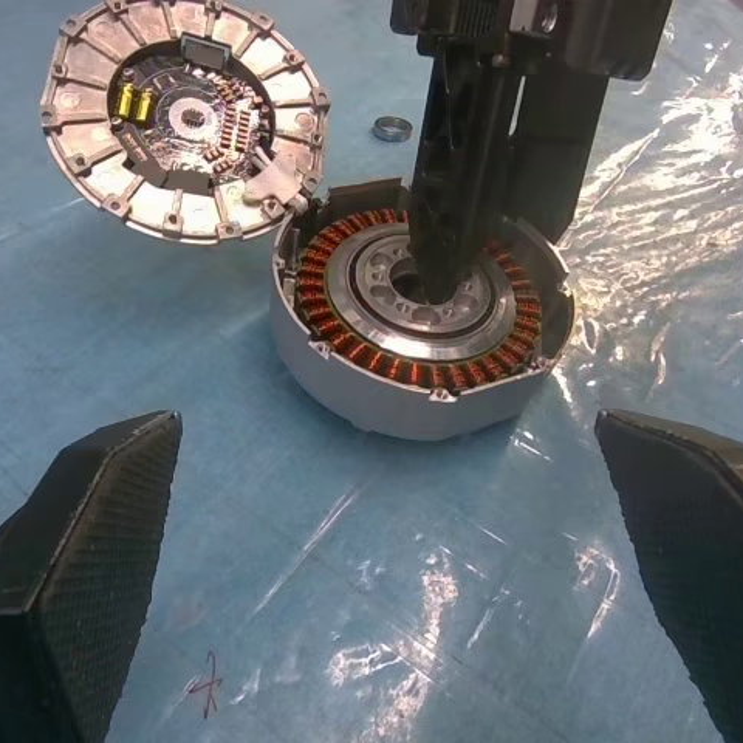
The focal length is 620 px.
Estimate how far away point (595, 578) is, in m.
0.161
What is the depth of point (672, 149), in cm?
31.2
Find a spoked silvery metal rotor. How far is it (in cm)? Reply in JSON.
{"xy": [183, 112], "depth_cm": 19.3}
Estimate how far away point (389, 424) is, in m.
0.167
